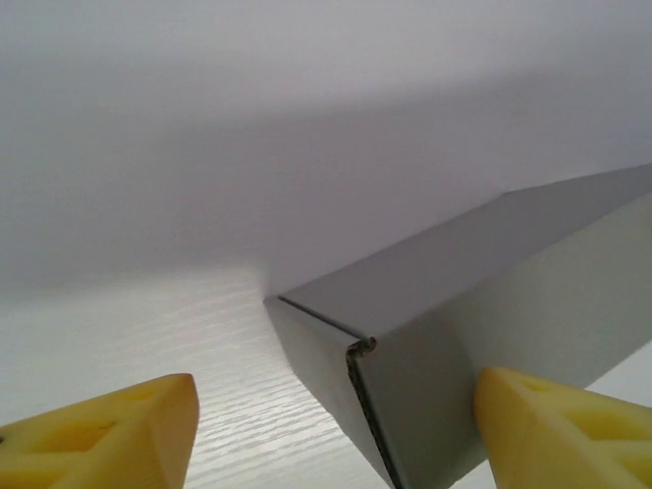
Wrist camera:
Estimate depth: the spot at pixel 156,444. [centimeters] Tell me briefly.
7.5 cm from the camera.
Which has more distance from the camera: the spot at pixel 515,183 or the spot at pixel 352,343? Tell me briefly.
The spot at pixel 515,183, I'd say.
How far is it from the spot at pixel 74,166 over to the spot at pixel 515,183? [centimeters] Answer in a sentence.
I get 21.6 cm.
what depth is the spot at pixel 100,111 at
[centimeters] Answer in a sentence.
The spot at pixel 100,111 sits about 15.4 cm away.
